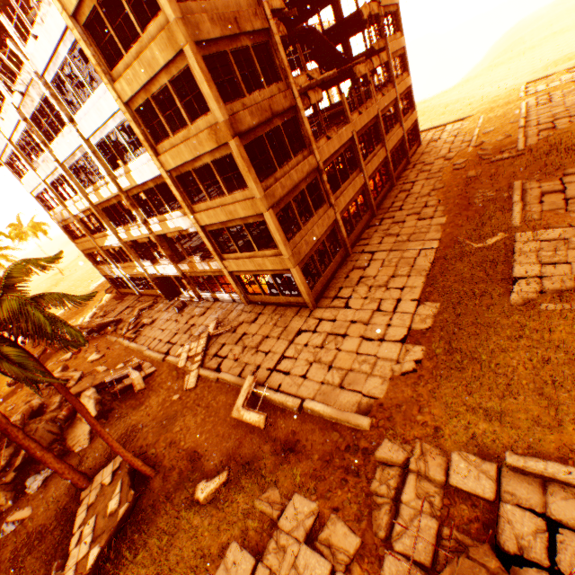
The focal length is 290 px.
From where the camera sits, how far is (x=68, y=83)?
1357 cm

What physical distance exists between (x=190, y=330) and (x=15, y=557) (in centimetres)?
1140

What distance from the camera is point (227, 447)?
35.4 feet

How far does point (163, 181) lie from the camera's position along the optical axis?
1473 centimetres

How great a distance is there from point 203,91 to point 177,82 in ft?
20.7

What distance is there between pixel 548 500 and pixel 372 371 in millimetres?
5495

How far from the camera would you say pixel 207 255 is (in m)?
18.8

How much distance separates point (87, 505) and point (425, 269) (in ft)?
55.6

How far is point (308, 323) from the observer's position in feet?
46.8

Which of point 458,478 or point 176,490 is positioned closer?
point 458,478

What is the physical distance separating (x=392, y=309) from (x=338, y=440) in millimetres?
6117

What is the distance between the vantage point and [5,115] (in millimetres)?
18562

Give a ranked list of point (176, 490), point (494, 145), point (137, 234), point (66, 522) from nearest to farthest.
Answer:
point (176, 490) < point (66, 522) < point (137, 234) < point (494, 145)

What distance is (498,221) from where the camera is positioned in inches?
559

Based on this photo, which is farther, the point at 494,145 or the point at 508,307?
the point at 494,145

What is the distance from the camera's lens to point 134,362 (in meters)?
18.1

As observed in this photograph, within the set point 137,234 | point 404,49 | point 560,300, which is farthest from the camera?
point 404,49

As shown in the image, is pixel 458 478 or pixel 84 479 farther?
pixel 84 479

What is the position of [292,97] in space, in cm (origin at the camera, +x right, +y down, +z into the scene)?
(23, -888, 1344)

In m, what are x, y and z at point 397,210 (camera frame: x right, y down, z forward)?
(7.70, -5.38, 20.12)

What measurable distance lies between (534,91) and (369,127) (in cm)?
2112

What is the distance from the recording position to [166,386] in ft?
49.4

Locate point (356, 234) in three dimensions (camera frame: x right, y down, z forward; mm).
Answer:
(4535, -3527, 18969)
